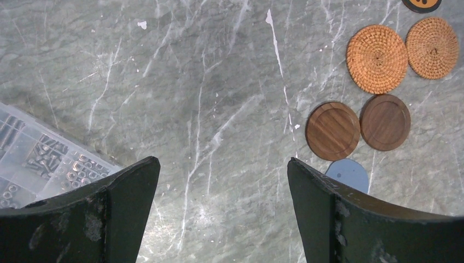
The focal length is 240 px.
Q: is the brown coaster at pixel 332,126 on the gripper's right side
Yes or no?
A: Yes.
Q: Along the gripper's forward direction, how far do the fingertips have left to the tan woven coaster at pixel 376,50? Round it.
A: 25 centimetres.
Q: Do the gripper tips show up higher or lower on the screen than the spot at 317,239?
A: Higher.
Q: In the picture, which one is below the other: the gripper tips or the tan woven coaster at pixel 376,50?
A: The gripper tips.
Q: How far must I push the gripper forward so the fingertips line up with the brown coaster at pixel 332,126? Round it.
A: 15 centimetres.
